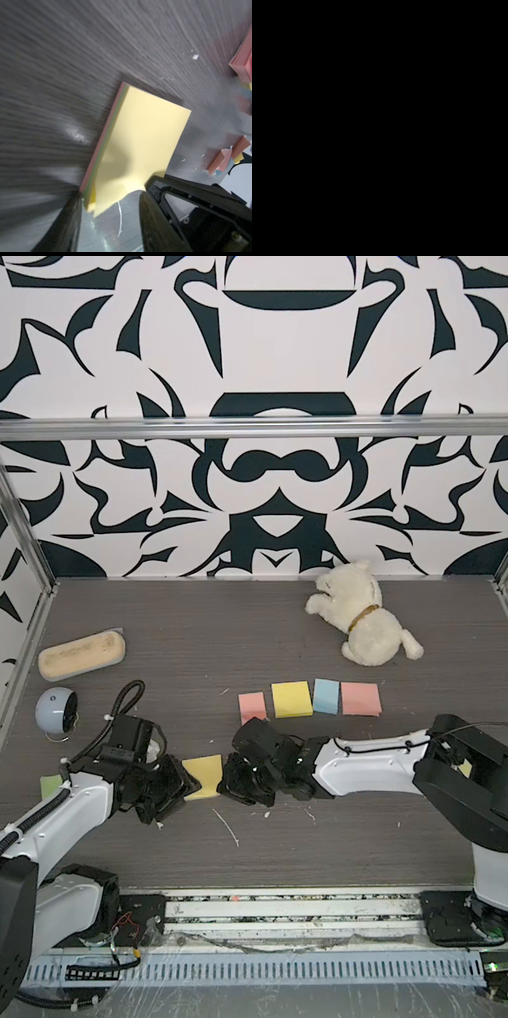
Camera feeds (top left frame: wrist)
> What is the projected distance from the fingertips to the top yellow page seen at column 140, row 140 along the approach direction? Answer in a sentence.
The forward distance from the fingertips along the gripper's pointing direction to the top yellow page seen at column 140, row 140 is 1.6 centimeters.
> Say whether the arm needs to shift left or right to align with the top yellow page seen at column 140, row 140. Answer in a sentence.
The lateral correction needed for the top yellow page seen at column 140, row 140 is to the right.
